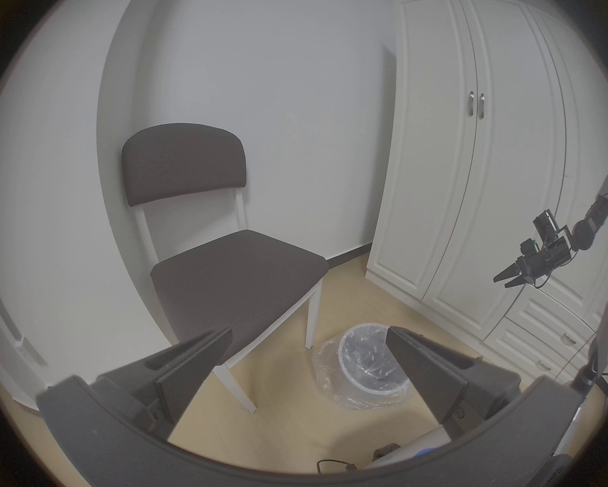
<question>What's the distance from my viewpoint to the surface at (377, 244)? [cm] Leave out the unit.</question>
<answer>96.1</answer>
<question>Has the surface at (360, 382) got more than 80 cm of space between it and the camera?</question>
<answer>no</answer>
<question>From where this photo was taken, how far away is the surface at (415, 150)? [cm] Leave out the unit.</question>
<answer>64.5</answer>
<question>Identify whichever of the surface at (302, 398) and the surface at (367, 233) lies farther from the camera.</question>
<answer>surface at (367, 233)</answer>
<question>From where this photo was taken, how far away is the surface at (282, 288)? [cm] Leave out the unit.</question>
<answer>35.1</answer>
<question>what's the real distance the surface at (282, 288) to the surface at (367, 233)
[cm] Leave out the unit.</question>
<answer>115.1</answer>
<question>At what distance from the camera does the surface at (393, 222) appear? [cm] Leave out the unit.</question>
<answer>84.4</answer>
